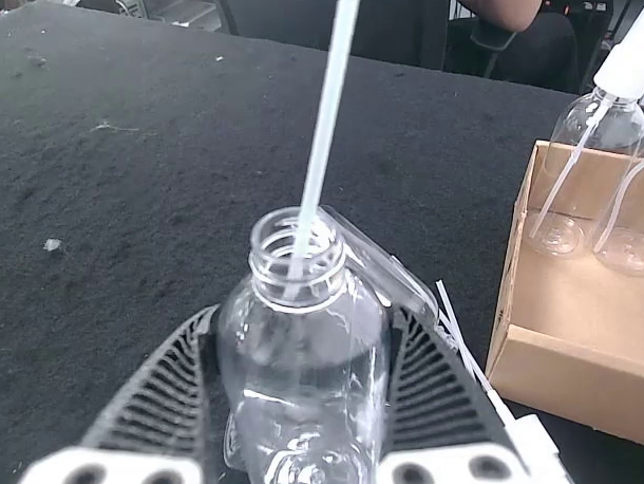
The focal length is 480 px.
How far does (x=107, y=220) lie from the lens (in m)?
0.406

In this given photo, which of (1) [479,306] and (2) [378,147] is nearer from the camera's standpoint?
(1) [479,306]

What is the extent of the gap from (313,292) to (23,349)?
0.988 feet

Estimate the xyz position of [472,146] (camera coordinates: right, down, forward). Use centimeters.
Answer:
(13.7, -8.7, 43.6)

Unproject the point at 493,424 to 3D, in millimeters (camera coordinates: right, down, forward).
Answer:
(31, 33, 88)

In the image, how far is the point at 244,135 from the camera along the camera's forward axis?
0.474 metres

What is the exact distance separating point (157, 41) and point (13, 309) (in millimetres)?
410

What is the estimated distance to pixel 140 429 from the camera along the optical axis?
91mm

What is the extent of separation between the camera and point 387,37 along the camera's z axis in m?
0.757

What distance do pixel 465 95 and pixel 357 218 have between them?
0.207 metres

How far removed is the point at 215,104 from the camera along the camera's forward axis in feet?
1.690

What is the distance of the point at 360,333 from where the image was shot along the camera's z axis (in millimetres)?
113

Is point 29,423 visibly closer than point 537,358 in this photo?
No

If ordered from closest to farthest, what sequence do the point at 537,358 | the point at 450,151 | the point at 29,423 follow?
the point at 537,358 → the point at 29,423 → the point at 450,151

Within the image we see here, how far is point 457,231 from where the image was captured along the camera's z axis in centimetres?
37.2

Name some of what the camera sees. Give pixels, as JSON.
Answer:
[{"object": "dip tube", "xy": [323, 122]}]

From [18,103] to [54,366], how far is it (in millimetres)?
367

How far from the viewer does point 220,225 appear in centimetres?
39.4
